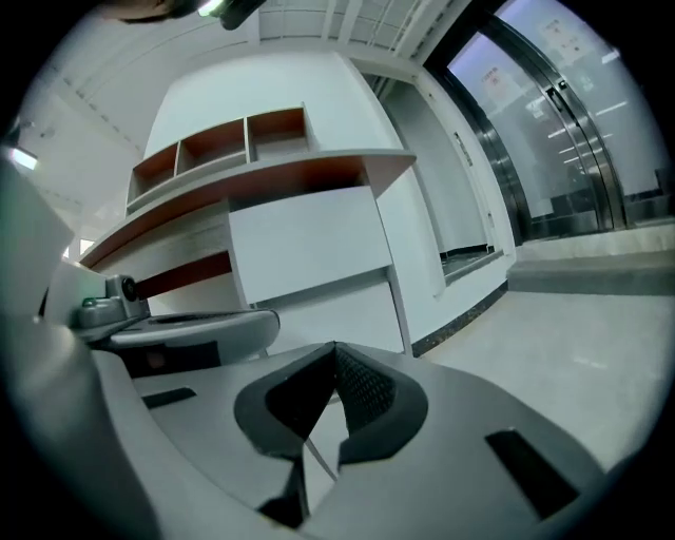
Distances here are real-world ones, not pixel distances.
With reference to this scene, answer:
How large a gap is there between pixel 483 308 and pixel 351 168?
1179mm

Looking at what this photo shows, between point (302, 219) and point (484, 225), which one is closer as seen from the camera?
point (302, 219)

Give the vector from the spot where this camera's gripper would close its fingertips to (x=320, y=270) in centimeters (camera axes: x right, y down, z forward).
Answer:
(-1.6, -4.7, 8.7)

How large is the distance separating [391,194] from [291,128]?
1.862 feet

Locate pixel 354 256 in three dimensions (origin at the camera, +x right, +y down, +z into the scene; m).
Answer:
(0.021, -0.012, 0.203)

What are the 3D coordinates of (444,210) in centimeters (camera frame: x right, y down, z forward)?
(120.7, -63.2, 157.3)

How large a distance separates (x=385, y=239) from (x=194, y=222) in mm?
272

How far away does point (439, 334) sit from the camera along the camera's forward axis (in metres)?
0.73

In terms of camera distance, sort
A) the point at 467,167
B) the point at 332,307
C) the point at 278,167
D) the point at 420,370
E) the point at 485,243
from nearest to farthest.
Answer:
the point at 420,370 < the point at 278,167 < the point at 332,307 < the point at 467,167 < the point at 485,243

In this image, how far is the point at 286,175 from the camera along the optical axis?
0.18 meters

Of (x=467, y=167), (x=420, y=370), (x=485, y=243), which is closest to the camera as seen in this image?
(x=420, y=370)

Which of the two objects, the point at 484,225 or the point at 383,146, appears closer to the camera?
the point at 383,146

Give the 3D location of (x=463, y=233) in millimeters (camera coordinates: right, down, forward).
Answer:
(1358, -351, 1462)

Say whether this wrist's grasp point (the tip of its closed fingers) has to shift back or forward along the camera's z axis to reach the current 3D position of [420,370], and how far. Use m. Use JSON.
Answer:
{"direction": "back", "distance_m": 0.036}

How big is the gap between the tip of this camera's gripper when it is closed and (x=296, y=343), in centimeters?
12.2

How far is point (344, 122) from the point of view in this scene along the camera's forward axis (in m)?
0.68

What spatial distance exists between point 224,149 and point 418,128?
204.1 centimetres

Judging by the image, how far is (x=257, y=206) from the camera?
182 mm

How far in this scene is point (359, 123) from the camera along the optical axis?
69.6cm

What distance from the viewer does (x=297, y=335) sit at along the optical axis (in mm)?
205

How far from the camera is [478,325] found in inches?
28.17

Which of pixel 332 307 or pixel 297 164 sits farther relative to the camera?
pixel 332 307

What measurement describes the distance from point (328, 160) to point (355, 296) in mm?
186

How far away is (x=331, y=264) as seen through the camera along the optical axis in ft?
0.65

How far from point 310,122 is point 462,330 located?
1283 mm

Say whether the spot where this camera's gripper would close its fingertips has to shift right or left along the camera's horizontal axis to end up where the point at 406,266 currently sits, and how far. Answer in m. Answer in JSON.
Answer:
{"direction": "right", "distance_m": 0.320}

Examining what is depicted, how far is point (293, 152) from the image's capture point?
61.6cm
